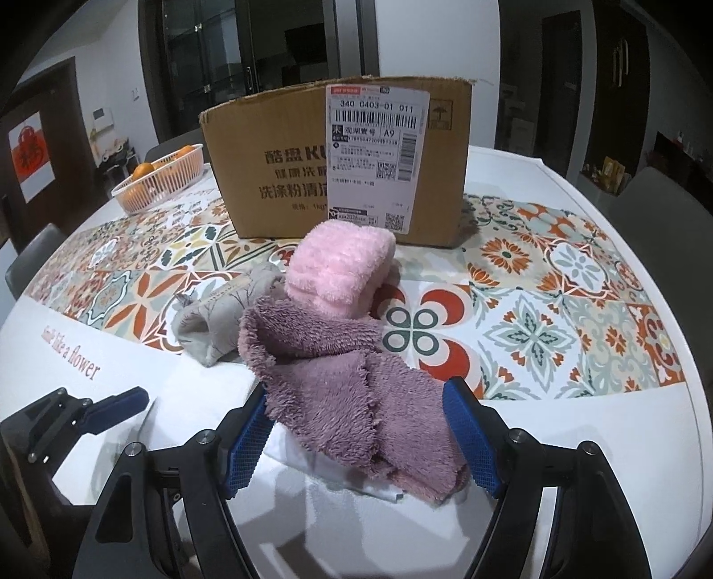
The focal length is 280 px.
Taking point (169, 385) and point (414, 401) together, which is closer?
point (414, 401)

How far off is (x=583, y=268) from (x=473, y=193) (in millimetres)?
179

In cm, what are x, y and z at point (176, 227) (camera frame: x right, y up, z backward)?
(-27.6, 11.9, -33.2)

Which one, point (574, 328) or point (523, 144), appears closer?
point (574, 328)

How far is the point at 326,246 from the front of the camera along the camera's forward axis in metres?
0.164

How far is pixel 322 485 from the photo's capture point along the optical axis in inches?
4.60

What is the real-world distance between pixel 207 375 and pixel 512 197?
0.406 m

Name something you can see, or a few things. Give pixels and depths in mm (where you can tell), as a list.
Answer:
- tabletop [612, 423]
- brown cardboard box [285, 177]: 212 mm
- crumpled mauve fleece cloth [338, 392]: 109 mm

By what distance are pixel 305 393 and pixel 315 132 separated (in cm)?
18.4

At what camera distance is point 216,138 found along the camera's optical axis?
7.37 inches

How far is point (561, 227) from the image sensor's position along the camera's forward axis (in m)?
0.269

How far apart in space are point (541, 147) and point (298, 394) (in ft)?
11.787

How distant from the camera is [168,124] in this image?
1.255 m

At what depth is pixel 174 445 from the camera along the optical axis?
0.418 feet

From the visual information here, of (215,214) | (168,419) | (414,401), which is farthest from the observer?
(215,214)

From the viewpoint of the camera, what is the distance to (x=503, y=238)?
0.821 ft

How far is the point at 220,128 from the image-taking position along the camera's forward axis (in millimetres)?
180

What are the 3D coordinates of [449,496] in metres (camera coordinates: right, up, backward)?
(0.044, -0.094, -0.107)
